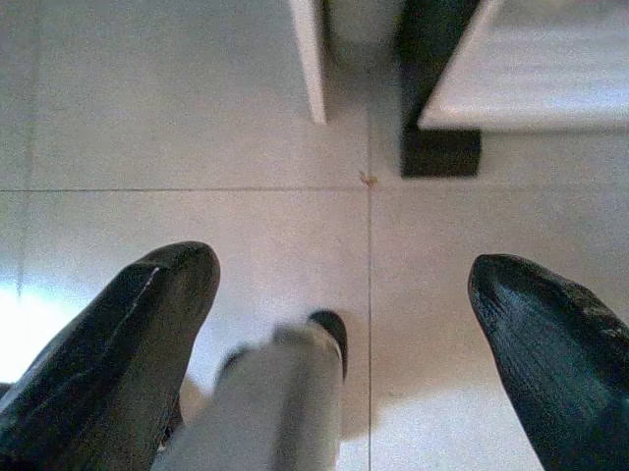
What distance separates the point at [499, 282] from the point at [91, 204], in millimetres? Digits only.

630

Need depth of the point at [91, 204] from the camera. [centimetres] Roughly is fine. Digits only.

59

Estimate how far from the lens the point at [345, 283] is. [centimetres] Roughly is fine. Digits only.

57

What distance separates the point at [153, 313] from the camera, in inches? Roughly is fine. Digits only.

3

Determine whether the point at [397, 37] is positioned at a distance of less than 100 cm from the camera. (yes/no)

Yes

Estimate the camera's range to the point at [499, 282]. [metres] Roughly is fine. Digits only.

0.09

